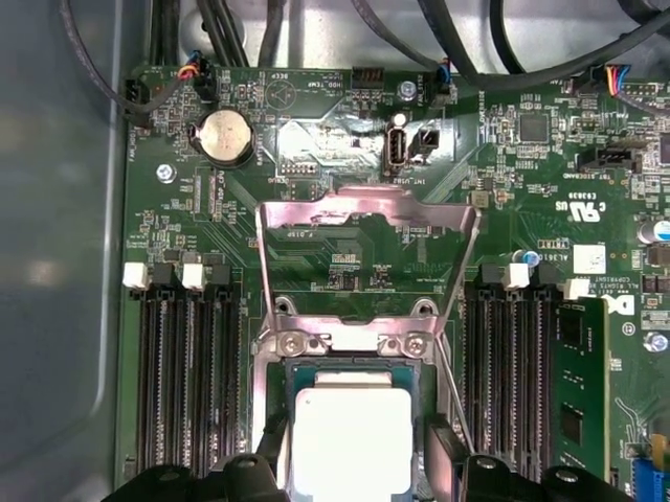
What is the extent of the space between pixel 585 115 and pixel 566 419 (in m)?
0.120

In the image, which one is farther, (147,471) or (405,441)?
(405,441)

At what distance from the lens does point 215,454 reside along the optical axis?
158 millimetres

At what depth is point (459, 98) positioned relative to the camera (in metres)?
0.168

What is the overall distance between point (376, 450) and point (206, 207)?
0.113 meters

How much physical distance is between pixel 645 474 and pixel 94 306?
0.215 meters

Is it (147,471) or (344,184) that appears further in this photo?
(344,184)

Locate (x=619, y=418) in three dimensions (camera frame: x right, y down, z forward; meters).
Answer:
(0.114, 0.065, 0.164)

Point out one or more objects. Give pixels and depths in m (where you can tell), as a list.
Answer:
- hinged cover plate (366,214)
- board (314,146): 0.166 m

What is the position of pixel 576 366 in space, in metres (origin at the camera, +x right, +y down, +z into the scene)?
(0.085, 0.039, 0.144)

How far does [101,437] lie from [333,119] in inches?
5.90

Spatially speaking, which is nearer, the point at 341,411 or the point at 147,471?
the point at 147,471

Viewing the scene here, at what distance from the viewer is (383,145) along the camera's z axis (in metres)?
0.164

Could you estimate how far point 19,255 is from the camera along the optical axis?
0.365ft

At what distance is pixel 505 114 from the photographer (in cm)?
16.8

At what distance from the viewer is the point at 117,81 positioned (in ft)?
0.517

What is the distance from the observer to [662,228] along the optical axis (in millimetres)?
159

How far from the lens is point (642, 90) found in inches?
6.68
